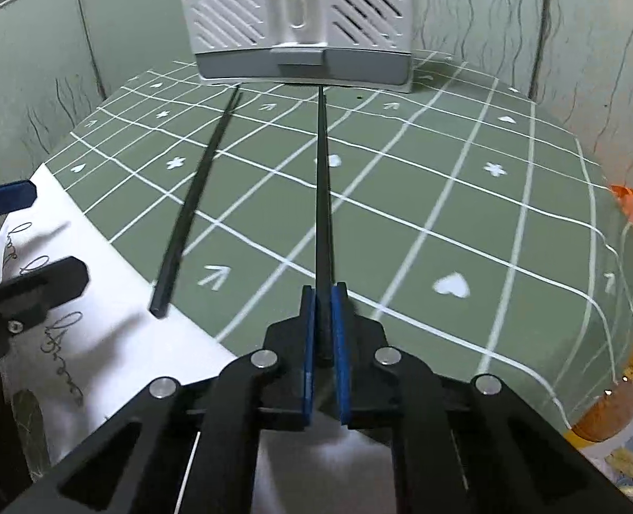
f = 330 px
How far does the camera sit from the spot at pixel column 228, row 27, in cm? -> About 25.6 centimetres.
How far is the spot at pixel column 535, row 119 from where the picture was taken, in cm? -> About 23.4 centimetres.
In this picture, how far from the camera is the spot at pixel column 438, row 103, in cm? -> About 25.3 centimetres.
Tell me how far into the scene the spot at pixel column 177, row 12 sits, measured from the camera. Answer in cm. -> About 65.6 centimetres.
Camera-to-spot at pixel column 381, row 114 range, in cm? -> About 23.7 centimetres.
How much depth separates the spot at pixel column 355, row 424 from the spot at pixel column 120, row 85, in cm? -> About 57.4 centimetres.
